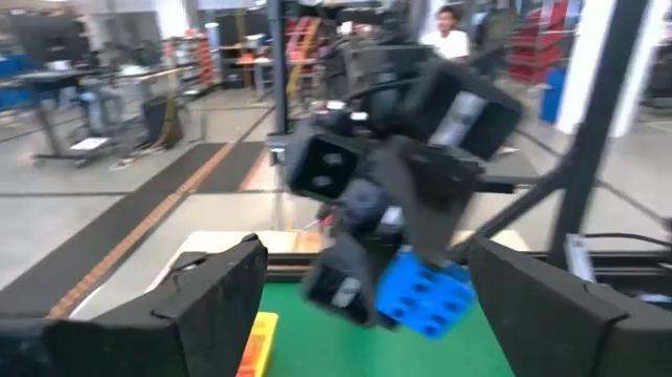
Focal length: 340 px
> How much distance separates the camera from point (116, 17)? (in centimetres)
Roughly 452 cm from the viewpoint.
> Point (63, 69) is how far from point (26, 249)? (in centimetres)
Around 225 cm.
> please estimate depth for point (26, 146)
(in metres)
Close to 4.21 m.
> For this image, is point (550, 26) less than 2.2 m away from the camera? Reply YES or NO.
NO
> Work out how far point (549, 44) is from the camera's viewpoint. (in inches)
That's 172 in.
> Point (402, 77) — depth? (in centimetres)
Maybe 26 cm.
